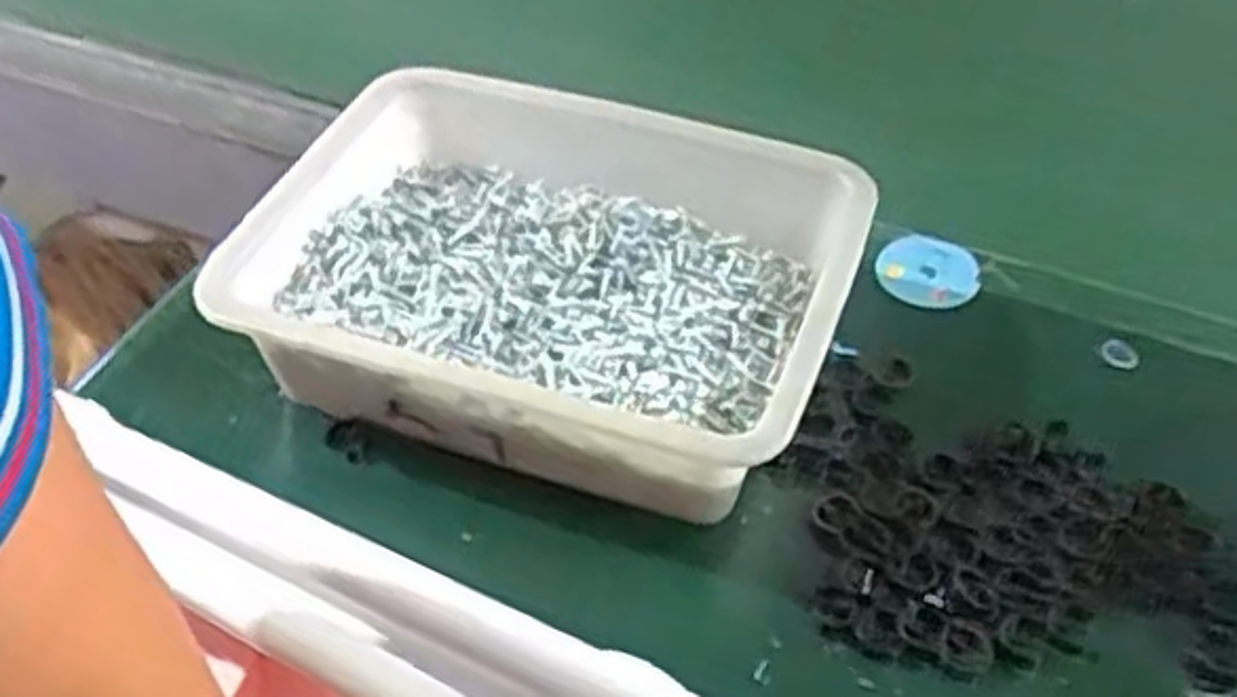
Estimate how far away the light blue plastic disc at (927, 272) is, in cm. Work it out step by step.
Edges: (875, 257), (980, 289)
Actual size ≈ 5.0 cm
Size in the image = √((980 - 875)² + (289 - 257)²) = 110 px
Focal length ≈ 1240 px
Distance from the camera = focal length · actual size / size in the image = 1240 · 5.0 / 110 = 56.4 cm
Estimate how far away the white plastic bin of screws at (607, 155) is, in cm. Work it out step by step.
Edges: (216, 246), (800, 421)
Actual size ≈ 25.2 cm
Size in the image = √((800 - 216)² + (421 - 246)²) = 610 px
Distance from the camera = focal length · actual size / size in the image = 1240 · 25.2 / 610 = 51.2 cm
